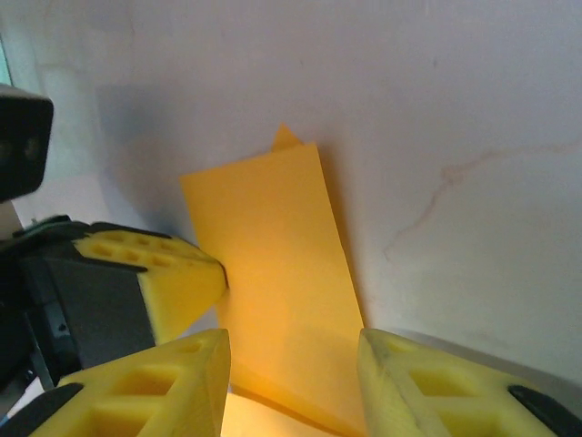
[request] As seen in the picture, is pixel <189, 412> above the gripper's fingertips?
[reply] no
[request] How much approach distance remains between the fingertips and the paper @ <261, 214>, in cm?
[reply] 5.1 cm
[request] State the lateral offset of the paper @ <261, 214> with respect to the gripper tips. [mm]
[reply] 12 mm to the left
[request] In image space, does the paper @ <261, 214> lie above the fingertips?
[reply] yes
